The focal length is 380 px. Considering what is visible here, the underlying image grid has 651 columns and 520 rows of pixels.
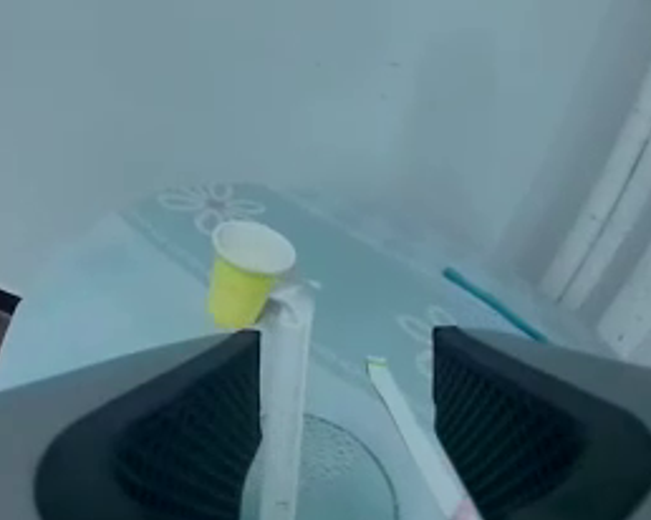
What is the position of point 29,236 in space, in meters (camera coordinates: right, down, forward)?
(-0.739, -0.020, 0.834)

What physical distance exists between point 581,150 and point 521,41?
40.0cm

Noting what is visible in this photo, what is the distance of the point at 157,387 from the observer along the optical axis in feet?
0.229

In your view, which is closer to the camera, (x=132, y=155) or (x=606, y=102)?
(x=132, y=155)

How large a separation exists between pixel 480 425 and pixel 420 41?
0.823m

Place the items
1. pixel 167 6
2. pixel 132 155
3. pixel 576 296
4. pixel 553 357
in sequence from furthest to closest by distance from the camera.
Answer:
pixel 132 155 → pixel 576 296 → pixel 167 6 → pixel 553 357

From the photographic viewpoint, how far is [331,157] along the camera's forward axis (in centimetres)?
82.9

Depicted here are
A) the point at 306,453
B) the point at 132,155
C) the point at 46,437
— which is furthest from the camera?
the point at 132,155

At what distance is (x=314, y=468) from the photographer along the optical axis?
0.868 feet

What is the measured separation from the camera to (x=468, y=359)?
0.087 m

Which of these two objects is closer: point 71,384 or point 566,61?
point 71,384

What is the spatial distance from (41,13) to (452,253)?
3.160 feet

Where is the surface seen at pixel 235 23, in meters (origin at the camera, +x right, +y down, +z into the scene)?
(-0.185, -0.456, 0.642)

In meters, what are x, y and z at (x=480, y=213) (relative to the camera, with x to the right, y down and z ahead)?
(0.420, -0.114, 0.985)

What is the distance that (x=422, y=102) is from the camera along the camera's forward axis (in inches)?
31.06

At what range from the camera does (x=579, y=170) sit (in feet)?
3.196

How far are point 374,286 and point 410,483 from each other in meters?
0.264

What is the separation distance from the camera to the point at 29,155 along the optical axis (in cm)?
72.4

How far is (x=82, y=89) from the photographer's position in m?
0.665

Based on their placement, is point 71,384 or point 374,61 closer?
point 71,384

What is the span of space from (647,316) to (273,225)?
63.7 centimetres

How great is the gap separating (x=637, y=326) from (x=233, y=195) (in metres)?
0.706

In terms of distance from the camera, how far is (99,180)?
77.9 cm
